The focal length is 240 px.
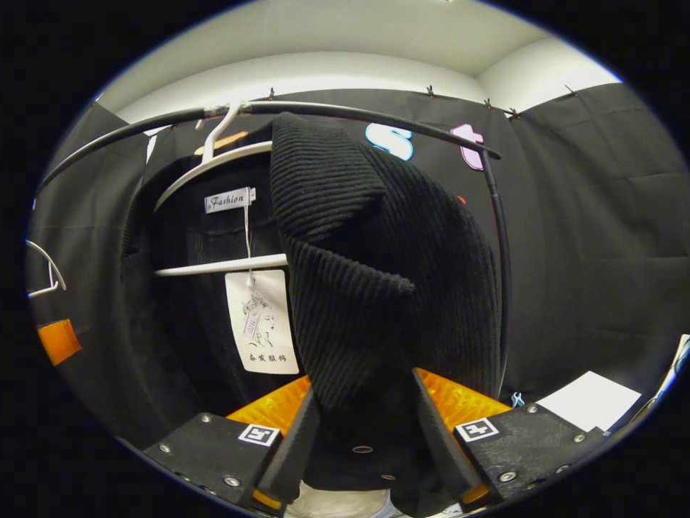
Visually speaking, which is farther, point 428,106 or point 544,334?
point 428,106

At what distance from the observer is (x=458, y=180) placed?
36.95 inches

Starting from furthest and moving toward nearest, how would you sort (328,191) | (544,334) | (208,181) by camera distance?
(544,334) → (208,181) → (328,191)

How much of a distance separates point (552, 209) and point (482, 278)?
4.465 ft

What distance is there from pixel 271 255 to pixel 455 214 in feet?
0.432

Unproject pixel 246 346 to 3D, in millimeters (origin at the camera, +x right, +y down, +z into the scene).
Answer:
(-91, 89, 182)

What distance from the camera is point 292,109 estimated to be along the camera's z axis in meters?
0.214

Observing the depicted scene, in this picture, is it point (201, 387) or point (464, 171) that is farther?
point (464, 171)

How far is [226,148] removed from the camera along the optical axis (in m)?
0.172

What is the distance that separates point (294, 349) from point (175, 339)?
0.140 metres

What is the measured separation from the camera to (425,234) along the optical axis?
115 mm

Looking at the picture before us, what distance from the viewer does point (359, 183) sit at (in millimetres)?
110

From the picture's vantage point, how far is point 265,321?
0.588 ft

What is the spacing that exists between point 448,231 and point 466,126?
1.391 meters

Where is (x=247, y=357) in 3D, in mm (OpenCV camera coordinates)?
(-93, 102, 183)

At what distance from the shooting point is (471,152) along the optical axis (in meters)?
0.965

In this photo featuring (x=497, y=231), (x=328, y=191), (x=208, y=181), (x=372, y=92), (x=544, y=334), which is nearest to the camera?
(x=328, y=191)

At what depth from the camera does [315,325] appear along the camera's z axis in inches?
4.26

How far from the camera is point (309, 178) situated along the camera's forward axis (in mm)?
110

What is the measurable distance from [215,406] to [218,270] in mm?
193

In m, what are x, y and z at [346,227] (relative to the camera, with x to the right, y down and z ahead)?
(0.001, -0.017, 0.109)

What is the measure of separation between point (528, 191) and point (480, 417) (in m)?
1.412

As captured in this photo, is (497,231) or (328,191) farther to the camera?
(497,231)
